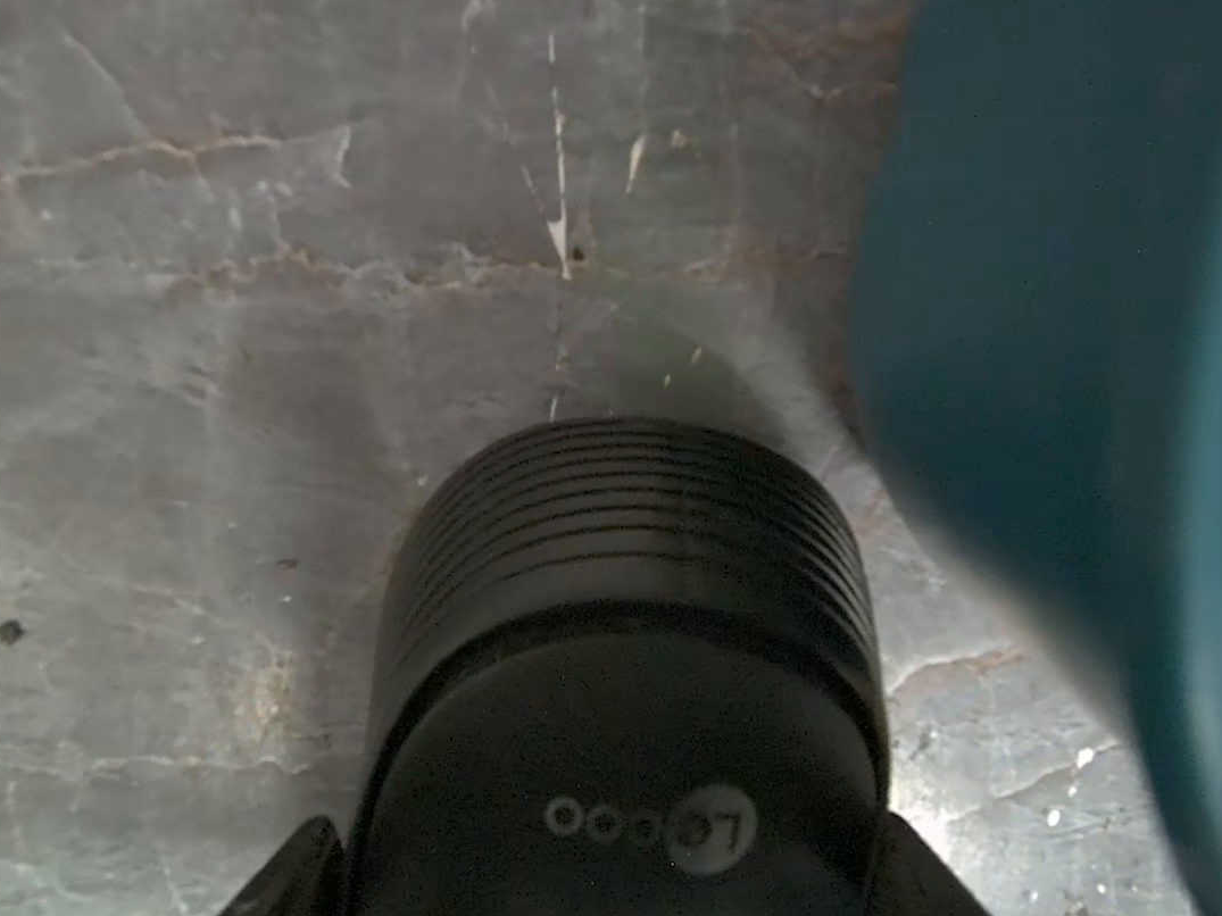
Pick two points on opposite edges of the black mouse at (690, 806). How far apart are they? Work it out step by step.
Real span: about 5.2 cm
Edge pixels: (372, 769), (878, 828)
Span in the image = sqrt((878 - 372)^2 + (828 - 769)^2) = 509 px
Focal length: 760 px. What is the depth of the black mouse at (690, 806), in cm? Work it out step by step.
Depth = focal length * real span / span in the image = 760 * 5.2 / 509 = 7.8 cm
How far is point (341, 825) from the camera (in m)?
0.103
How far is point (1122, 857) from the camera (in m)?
0.117
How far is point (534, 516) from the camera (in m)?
0.083
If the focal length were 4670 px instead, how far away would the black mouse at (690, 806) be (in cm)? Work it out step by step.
Depth = focal length * real span / span in the image = 4670 * 5.2 / 509 = 47.7 cm
